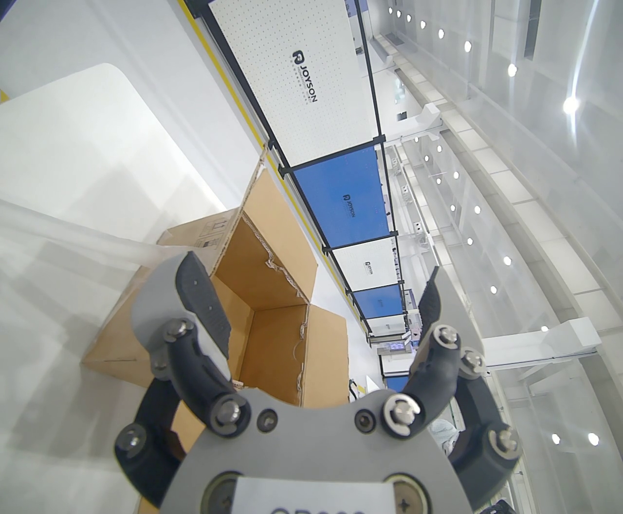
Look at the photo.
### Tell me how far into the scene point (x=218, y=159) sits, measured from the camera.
About 1.614 m.

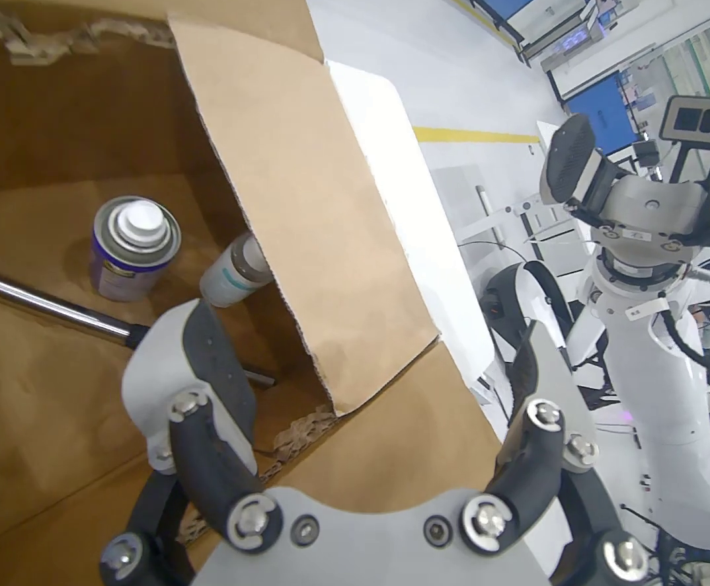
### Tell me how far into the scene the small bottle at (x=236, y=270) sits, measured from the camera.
About 0.229 m.

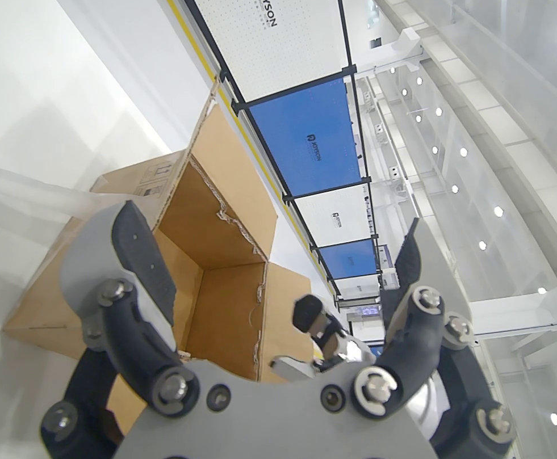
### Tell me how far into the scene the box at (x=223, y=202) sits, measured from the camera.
About 0.436 m.

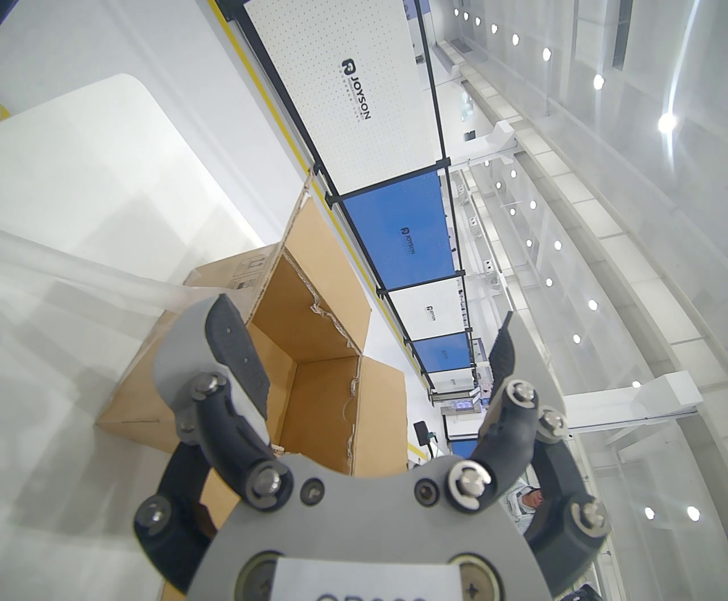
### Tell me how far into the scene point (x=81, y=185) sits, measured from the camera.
About 0.287 m.

